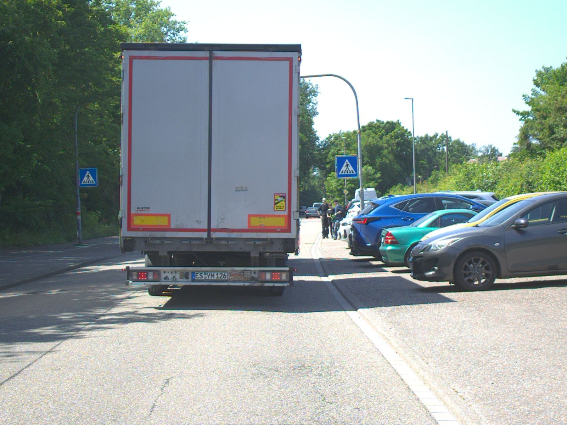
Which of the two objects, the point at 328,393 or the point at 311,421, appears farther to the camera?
the point at 328,393

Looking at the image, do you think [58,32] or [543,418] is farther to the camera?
[58,32]

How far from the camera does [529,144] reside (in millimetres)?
52656

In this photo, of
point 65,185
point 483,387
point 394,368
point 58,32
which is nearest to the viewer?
point 483,387

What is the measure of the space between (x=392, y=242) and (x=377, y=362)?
14473 mm

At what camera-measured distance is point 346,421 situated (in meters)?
8.61

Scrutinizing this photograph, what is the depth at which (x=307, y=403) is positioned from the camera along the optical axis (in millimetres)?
9502

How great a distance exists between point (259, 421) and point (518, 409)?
6.16 ft

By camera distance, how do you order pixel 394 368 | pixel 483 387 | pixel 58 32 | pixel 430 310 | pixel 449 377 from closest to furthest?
pixel 483 387 < pixel 449 377 < pixel 394 368 < pixel 430 310 < pixel 58 32

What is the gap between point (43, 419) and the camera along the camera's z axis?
8882mm

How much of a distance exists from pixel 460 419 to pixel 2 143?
1358 inches

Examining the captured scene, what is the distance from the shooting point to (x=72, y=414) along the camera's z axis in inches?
363

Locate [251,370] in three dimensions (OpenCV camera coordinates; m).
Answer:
(-0.31, 1.47, 11.41)

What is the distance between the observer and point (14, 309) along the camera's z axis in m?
20.0

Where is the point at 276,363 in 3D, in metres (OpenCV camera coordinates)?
(-0.07, 1.46, 11.86)

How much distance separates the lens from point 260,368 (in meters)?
11.5

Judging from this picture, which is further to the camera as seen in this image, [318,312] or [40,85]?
[40,85]

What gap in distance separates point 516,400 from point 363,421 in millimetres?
1334

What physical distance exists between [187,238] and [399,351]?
5066 mm

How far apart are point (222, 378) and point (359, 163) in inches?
1286

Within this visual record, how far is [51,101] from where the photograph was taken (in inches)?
1623

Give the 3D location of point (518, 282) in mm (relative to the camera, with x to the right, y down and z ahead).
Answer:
(3650, 1085, 18908)

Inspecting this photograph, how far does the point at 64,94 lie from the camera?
4502 cm
